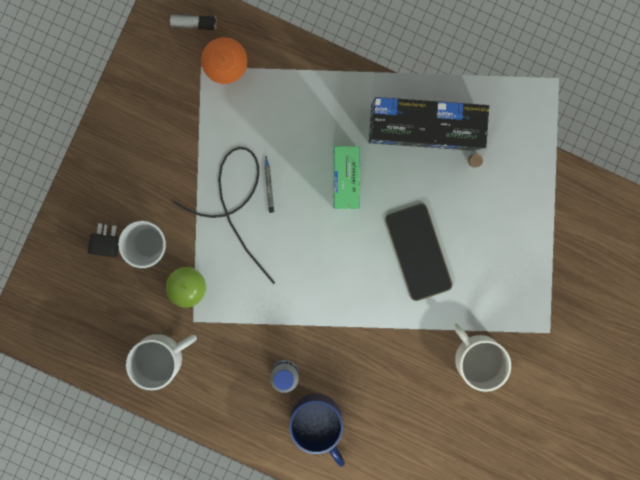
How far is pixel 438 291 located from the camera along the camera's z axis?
2.861m

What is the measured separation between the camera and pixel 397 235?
2.859 m

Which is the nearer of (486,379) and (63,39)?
(486,379)

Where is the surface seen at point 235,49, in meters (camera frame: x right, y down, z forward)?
(-0.128, -0.288, 2.800)

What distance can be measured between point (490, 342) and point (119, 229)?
0.599 m

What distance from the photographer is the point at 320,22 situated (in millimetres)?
3503

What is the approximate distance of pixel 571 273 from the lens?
112.95 inches

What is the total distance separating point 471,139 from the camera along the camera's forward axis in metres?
2.651

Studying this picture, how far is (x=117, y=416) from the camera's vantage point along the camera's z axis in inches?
138.77

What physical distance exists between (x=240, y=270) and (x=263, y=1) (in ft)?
2.646

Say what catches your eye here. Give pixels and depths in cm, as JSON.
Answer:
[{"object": "mug", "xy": [317, 426], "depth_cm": 287.2}]

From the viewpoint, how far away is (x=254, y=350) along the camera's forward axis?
2.872 meters

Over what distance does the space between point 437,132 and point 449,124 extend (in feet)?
0.068

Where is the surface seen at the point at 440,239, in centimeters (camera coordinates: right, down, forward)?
(18.7, -0.1, 286.7)

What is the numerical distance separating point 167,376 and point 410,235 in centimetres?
43.5

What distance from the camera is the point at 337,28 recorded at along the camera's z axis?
137.94 inches

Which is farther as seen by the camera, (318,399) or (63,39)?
(63,39)
